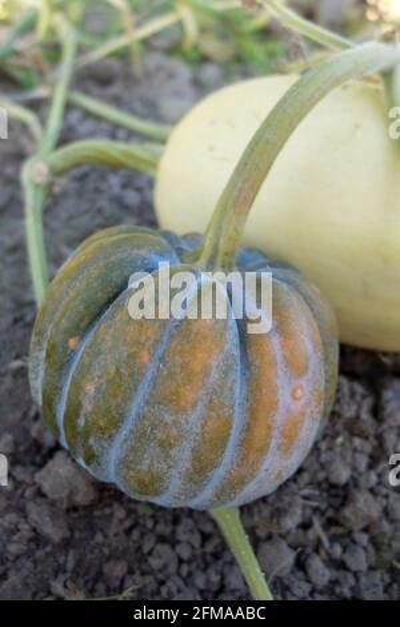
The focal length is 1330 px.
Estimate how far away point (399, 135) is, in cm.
81.0
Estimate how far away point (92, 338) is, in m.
0.740
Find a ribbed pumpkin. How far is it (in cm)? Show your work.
Pixel: (180, 379)
Edge pixels: (34, 331), (319, 424)
Span in pixels = √((319 − 34)² + (424 − 331)²) = 300 px
Real span ≈ 16.5 cm
Distance from the camera = focal length × real span ÷ span in pixels = 1330 × 16.5 ÷ 300 = 73.2 cm
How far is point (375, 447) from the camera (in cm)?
85.6
